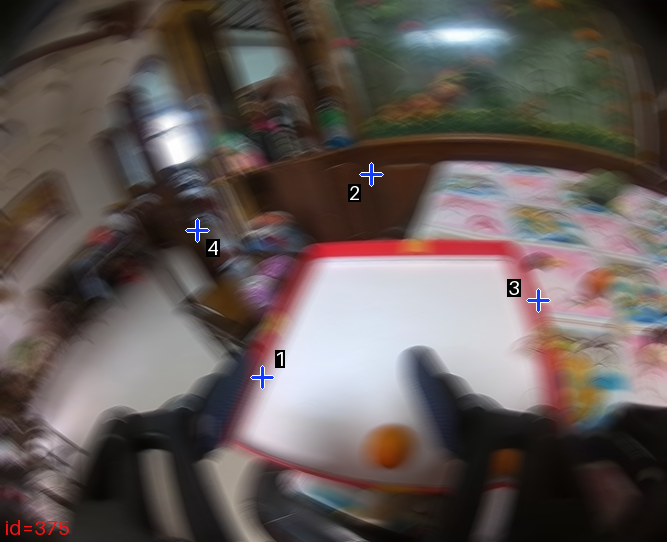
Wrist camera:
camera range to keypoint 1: 0.230 m
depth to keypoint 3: 0.190 m
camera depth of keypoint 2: 1.426 m
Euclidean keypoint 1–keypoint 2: 1.437 m
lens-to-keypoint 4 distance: 0.924 m
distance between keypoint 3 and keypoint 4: 1.067 m
